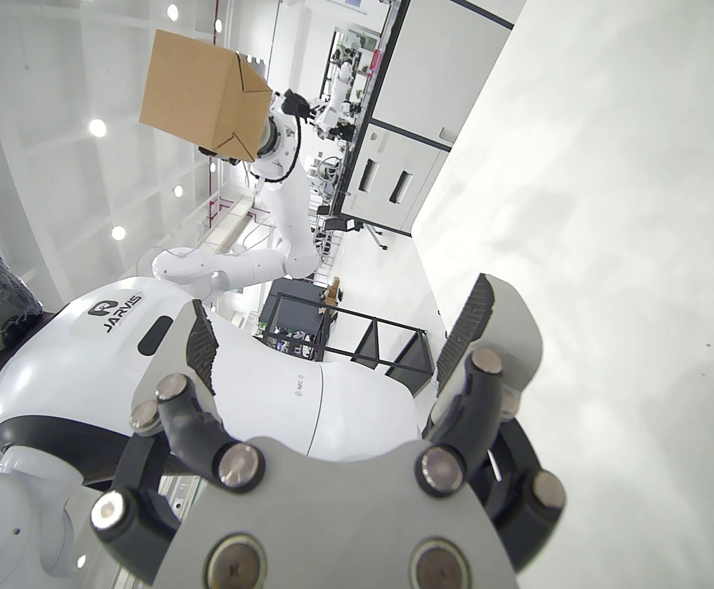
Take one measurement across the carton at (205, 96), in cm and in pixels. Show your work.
Physical size ≈ 8.2 cm
Edges: (192, 143), (219, 47)
Apparent size = √((219 - 192)² + (143 - 47)²) = 100 px
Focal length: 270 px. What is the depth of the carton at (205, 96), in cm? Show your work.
Depth = focal length × physical size / apparent size = 270 × 8.2 / 100 = 22.1 cm
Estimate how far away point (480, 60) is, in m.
0.727
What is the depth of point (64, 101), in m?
3.497
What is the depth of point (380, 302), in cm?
324.7
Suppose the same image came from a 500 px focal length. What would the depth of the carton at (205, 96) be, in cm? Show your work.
Depth = focal length × physical size / apparent size = 500 × 8.2 / 100 = 41.0 cm
